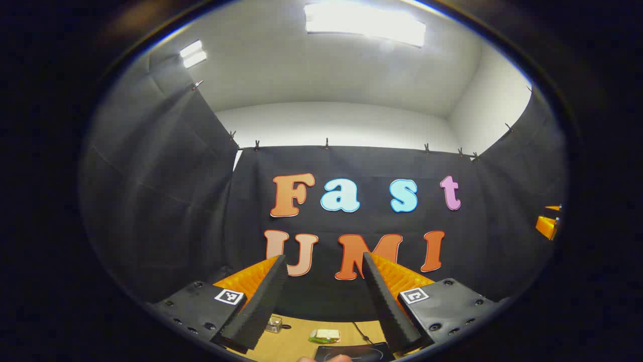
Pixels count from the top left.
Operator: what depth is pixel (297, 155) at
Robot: approx. 108.5 cm
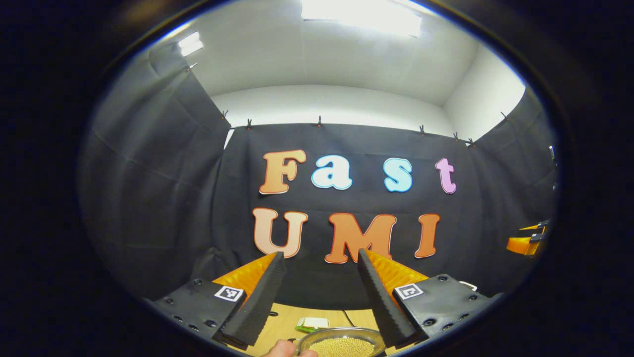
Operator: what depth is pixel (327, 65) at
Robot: approx. 157.2 cm
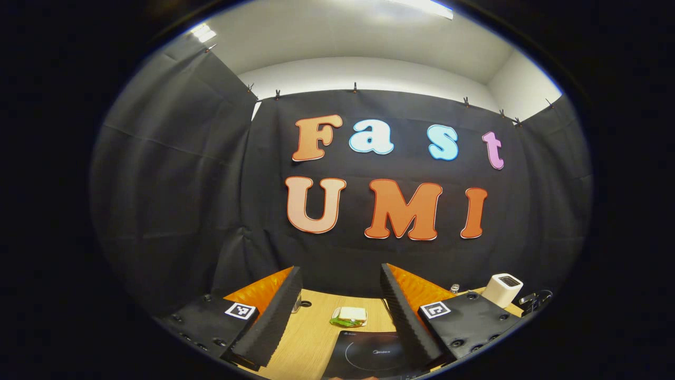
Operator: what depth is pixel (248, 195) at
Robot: approx. 84.5 cm
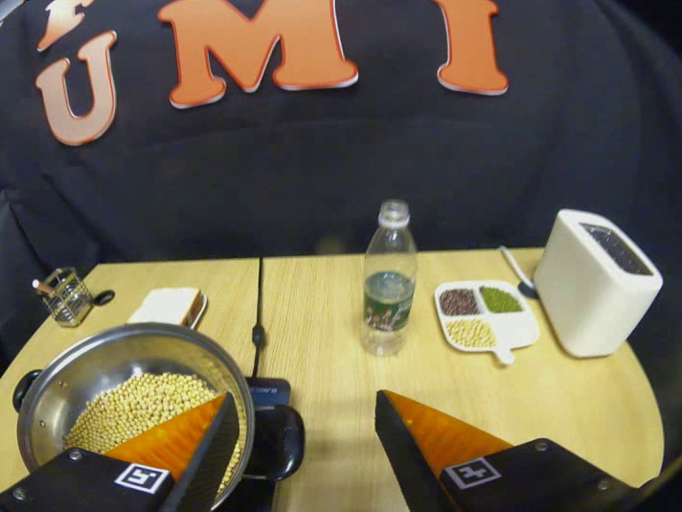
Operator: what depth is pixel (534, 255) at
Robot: approx. 67.7 cm
